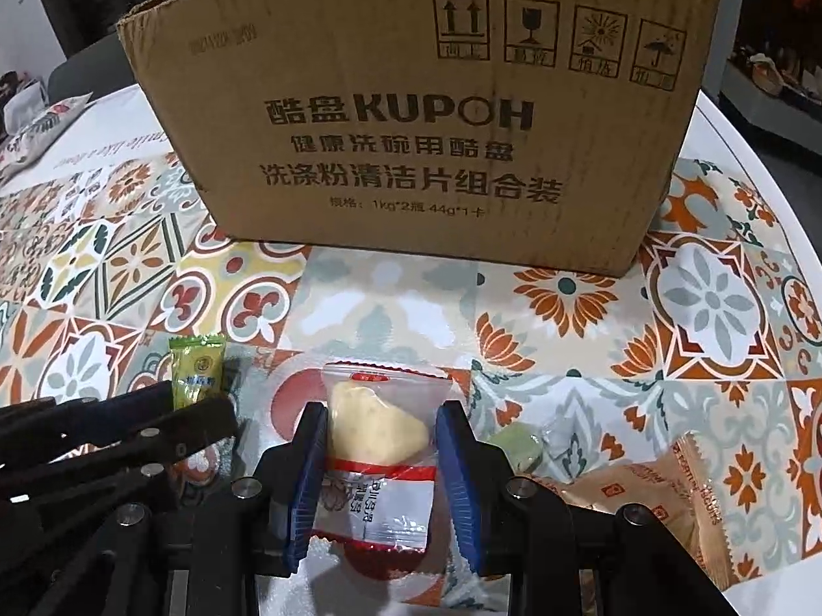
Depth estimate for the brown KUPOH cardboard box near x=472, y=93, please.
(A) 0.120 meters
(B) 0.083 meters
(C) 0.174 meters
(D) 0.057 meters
(A)
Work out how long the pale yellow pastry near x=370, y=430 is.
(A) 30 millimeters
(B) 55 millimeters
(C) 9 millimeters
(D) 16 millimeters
(A)
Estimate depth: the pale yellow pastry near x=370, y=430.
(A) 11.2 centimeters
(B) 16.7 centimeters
(A)
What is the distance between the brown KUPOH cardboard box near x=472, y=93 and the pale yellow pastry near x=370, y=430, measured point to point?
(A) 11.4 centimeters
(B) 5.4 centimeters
(A)
